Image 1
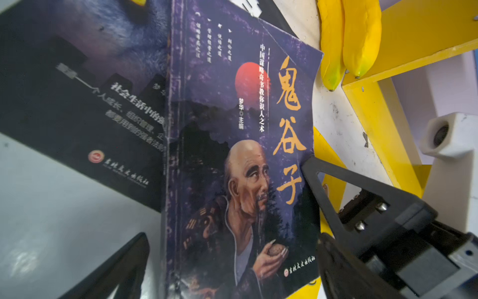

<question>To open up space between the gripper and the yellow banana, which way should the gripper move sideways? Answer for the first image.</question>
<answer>Left.</answer>
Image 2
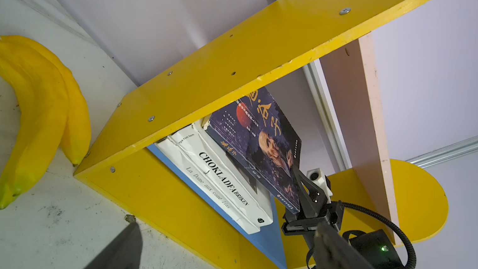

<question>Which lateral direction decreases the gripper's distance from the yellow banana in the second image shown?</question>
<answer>Left.</answer>
